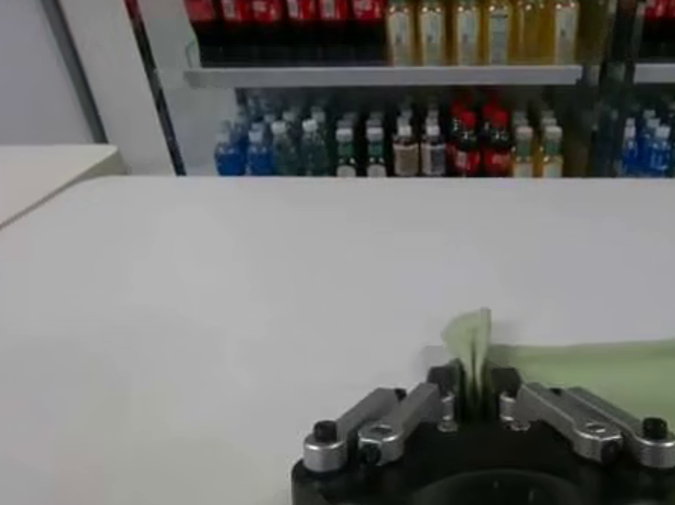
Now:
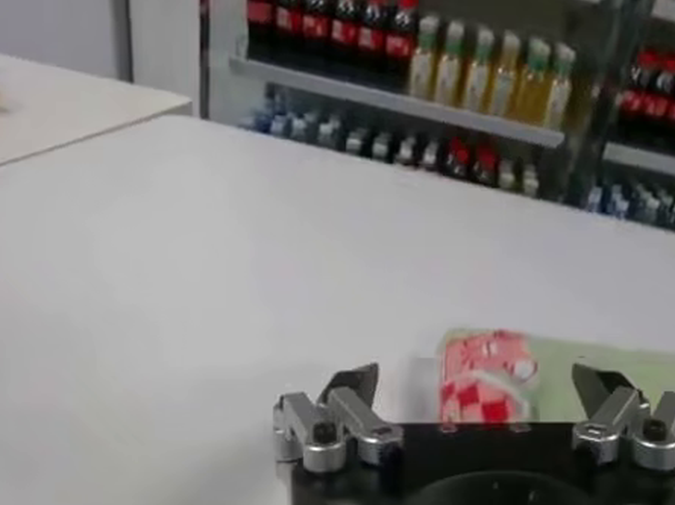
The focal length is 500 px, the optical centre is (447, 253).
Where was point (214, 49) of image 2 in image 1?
[162, 66]
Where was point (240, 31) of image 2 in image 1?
[186, 37]
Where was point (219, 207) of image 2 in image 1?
[147, 338]
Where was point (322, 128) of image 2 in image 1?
[305, 125]
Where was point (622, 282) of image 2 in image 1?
out of view
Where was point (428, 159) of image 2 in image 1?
[431, 132]
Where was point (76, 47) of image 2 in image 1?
[30, 98]
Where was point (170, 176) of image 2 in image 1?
[73, 296]
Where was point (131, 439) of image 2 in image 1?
out of view
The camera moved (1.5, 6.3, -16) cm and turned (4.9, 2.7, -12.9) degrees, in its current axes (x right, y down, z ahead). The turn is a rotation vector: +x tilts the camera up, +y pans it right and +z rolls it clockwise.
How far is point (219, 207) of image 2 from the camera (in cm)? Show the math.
In image 1: (147, 338)
Lens distortion: small
Without the rotation = (147, 338) rotated by (-4.9, -2.7, 12.9) degrees = (93, 310)
Shift in x = 93 − 219 = -126 px
Pixels from centre = 93 − 447 = -354 px
Depth = (focal length × move right − pixels from centre × move ahead) ÷ shift = (500 × 1.5 − (-354) × (-16)) ÷ (-126) = (750 − 5664) ÷ (-126) = -4914 ÷ (-126) = 39.0 cm
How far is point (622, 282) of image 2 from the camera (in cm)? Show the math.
In image 1: out of view, so can't triangulate
Depth by eye ≈ 42.9 cm
